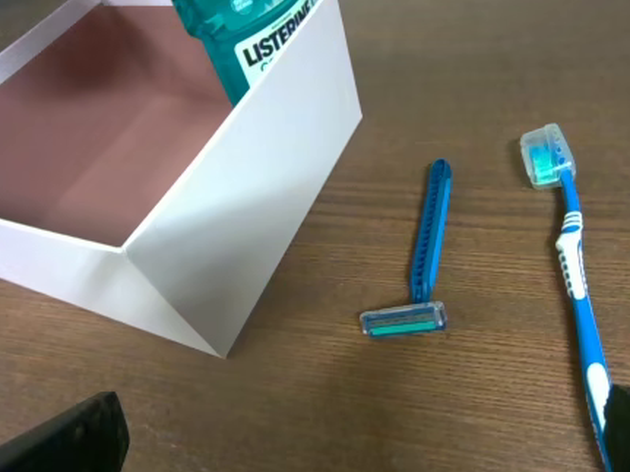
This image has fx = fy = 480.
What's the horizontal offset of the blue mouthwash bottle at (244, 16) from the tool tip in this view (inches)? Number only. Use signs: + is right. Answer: -2.1
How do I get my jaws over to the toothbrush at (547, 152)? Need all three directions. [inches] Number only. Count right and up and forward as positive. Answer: 4.2, 0.3, 7.3
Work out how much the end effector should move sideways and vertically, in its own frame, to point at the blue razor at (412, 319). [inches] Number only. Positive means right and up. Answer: 1.1, -2.0
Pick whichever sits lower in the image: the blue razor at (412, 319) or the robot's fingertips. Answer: the robot's fingertips
